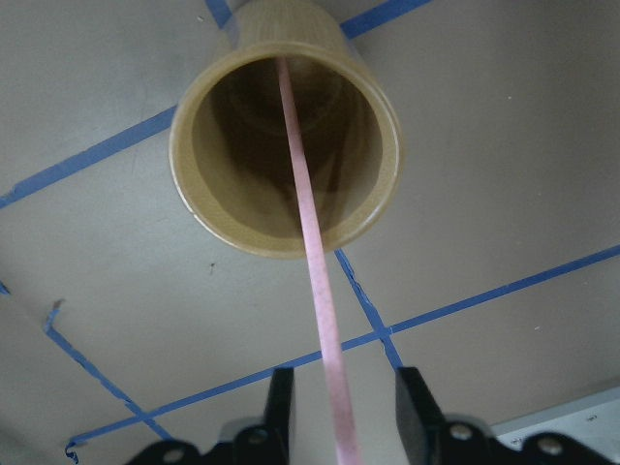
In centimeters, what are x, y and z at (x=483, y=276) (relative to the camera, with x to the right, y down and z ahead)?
(13.6, 3.8, 36.3)

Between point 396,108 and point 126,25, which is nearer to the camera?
point 126,25

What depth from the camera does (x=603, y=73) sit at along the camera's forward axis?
0.277 metres

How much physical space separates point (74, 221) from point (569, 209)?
35.7 cm

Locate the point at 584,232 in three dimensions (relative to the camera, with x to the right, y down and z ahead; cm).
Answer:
(20.8, 0.3, 34.6)

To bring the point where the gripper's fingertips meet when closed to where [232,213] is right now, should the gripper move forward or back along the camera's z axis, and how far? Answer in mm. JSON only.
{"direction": "forward", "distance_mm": 20}

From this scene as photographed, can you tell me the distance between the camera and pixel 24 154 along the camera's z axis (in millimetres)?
281

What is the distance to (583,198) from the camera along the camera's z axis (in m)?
0.328

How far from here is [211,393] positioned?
0.422 meters

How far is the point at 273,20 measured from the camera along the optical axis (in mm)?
163

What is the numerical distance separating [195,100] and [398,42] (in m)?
0.159

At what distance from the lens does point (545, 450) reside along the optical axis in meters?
0.103

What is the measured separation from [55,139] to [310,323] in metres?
0.231

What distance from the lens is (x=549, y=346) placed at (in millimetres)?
416

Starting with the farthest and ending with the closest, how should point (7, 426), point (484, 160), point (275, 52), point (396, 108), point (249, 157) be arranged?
point (7, 426) > point (484, 160) > point (396, 108) > point (249, 157) > point (275, 52)

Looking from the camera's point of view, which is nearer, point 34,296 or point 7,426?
point 34,296

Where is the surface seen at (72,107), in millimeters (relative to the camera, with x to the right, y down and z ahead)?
(-146, -73, 267)

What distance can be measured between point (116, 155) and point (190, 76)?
7.3cm

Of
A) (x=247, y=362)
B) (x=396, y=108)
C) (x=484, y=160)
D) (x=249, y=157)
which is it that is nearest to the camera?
(x=249, y=157)

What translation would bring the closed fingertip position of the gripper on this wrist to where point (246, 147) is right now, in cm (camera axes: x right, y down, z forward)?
(-4.7, -10.3, 7.5)

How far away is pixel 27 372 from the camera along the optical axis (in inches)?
15.35

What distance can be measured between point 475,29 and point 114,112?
0.718 ft

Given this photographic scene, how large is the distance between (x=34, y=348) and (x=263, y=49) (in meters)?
0.357

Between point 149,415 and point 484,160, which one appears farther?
point 149,415

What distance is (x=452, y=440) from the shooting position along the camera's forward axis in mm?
110

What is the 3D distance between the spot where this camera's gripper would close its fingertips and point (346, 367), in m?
0.263

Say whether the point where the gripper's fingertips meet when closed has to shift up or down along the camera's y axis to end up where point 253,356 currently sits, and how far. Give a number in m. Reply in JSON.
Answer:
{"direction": "down", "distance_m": 0.053}
